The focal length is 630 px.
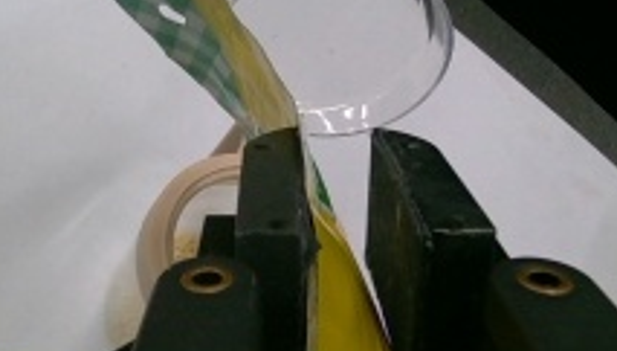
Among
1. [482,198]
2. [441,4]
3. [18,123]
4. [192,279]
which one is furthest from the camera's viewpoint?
[482,198]

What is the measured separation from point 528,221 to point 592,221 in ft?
0.19

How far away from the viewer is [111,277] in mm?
293

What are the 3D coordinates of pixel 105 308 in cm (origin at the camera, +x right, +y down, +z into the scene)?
(-9.4, 6.2, 28.6)

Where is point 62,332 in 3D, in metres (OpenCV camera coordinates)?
(-0.110, 0.070, 0.274)

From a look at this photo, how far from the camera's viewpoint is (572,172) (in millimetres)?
459

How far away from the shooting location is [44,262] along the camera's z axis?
0.928 ft

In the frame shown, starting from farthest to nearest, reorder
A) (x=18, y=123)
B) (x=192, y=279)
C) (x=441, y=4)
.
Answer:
(x=18, y=123)
(x=441, y=4)
(x=192, y=279)

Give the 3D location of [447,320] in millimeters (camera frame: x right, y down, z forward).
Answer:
(18, 19, 84)

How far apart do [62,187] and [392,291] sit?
0.25 metres

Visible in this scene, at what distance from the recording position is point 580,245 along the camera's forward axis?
43.4cm

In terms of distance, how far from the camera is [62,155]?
30.8cm

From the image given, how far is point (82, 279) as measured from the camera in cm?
28.7

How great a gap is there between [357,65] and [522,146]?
0.26 metres

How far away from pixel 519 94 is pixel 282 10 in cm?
31.1

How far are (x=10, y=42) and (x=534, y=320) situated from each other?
32.3 centimetres

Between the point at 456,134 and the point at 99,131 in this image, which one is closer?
the point at 99,131

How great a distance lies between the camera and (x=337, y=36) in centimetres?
21.8

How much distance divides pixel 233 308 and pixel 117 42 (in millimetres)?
311

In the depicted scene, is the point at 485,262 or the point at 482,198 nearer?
the point at 485,262

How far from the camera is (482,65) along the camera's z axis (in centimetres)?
46.9

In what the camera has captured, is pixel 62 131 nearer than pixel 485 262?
No

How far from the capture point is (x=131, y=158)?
12.74 inches
